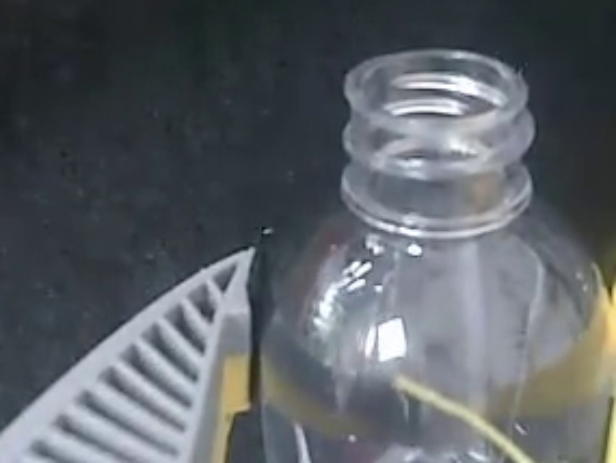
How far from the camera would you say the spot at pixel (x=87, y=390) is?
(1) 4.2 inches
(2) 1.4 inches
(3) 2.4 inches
1
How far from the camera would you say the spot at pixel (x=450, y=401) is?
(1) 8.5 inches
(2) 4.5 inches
2
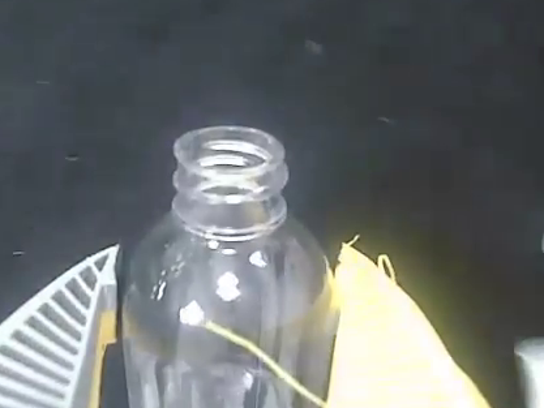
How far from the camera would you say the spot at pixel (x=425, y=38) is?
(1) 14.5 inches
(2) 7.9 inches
2
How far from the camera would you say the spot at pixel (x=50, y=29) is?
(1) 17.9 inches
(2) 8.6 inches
2
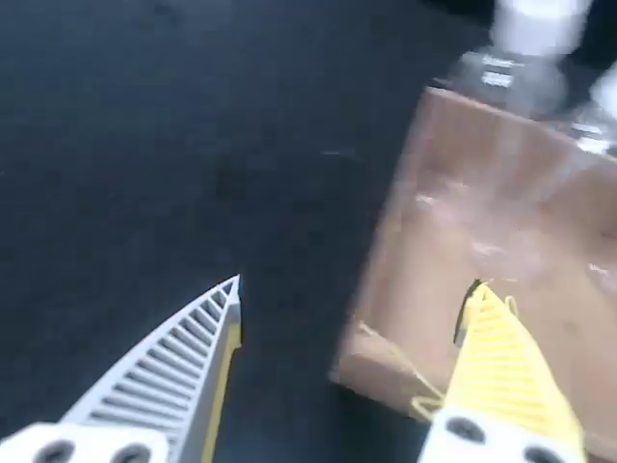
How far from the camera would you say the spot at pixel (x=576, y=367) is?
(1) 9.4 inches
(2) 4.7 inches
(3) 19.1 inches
1
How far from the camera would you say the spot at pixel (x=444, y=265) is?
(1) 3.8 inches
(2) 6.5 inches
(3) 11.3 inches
3
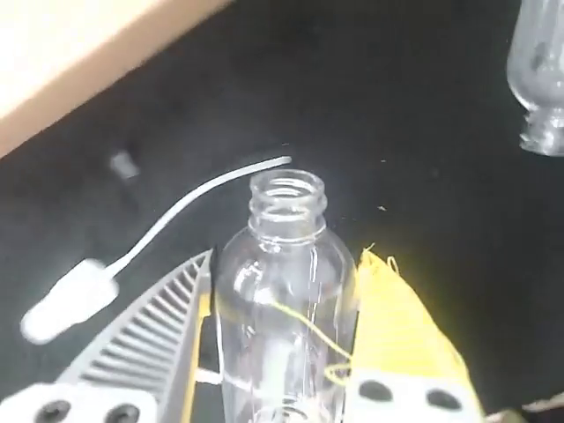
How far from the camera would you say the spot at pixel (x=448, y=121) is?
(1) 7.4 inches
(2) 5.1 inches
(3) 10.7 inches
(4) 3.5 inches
1
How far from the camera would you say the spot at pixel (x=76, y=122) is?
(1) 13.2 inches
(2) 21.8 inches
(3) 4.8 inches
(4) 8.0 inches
4
